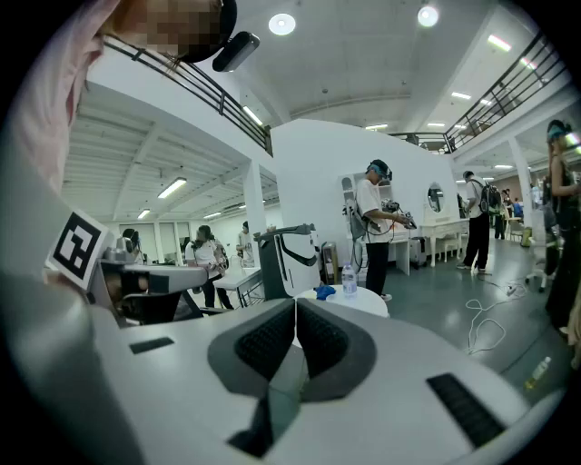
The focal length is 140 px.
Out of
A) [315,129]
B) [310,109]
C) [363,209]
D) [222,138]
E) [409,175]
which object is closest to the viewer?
[363,209]

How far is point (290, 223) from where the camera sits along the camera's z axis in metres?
2.922

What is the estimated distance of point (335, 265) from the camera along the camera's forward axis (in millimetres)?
2249

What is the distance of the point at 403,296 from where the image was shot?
1353 millimetres

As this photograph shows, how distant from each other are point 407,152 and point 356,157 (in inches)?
43.94

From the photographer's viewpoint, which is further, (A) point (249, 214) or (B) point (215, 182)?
(B) point (215, 182)

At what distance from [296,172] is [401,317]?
2986 mm

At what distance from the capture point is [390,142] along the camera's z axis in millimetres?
2174

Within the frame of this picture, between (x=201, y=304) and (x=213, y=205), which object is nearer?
(x=201, y=304)

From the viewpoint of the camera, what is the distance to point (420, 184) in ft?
6.750

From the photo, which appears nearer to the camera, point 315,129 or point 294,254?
point 294,254

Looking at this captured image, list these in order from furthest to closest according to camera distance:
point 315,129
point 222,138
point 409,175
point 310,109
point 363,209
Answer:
point 310,109
point 315,129
point 409,175
point 222,138
point 363,209

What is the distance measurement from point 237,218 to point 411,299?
18.553ft

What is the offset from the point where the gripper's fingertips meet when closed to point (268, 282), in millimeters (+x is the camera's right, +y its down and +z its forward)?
(-345, 595, 1502)

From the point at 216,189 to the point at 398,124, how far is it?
832.8cm

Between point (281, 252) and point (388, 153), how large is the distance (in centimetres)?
278.3

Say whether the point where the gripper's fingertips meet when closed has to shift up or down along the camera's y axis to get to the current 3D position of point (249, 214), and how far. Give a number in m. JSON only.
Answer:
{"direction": "up", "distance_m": 0.314}

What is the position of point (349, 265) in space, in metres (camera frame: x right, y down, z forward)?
(0.253, 0.167, 0.614)

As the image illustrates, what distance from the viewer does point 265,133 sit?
306.0cm

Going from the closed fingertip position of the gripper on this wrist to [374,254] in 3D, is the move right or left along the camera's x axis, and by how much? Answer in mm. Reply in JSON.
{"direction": "right", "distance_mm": 717}

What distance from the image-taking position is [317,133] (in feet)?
8.586

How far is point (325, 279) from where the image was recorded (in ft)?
7.093

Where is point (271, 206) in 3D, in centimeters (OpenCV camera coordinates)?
(-98.9, -96.0, 533.6)

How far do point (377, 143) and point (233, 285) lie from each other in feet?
11.480

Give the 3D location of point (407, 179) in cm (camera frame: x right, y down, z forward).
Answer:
(214.2, -99.7, 212.8)

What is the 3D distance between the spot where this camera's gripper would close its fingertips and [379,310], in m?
0.568

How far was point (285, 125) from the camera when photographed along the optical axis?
9.301ft
